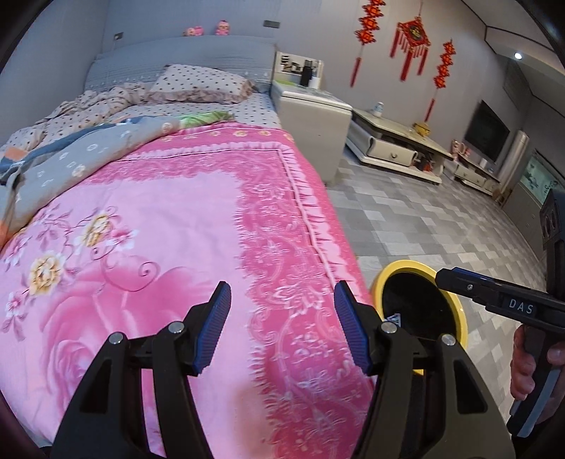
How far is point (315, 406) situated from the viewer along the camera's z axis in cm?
16.2

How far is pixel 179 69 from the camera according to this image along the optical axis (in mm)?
1235

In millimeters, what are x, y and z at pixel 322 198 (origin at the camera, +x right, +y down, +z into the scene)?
(88, -69, 476)

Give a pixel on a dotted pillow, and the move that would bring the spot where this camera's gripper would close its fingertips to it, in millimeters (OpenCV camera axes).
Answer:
(201,85), offset (-590, -1076, 1104)

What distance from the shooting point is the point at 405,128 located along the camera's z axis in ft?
6.831

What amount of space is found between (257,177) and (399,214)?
1.356m

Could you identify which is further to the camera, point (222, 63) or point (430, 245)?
point (222, 63)

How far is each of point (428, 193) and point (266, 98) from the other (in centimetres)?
188.3

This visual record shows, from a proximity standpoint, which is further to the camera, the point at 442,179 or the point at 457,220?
the point at 442,179

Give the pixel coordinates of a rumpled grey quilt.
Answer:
[71,159]

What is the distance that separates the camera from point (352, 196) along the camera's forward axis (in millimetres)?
1508

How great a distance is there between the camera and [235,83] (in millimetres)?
1301

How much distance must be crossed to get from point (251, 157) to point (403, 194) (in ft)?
5.479

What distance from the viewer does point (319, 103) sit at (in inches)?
43.83

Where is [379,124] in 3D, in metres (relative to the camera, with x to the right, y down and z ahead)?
(0.902, -0.984, 1.731)

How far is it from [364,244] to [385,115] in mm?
2019

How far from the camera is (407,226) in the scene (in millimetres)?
1378

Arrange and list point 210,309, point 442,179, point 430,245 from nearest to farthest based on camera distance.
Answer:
point 210,309, point 430,245, point 442,179

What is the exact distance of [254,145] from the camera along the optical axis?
0.605 metres

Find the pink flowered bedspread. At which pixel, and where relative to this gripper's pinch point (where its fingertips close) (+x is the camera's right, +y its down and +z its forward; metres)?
(159, 230), offset (-0.217, -0.034, 0.207)
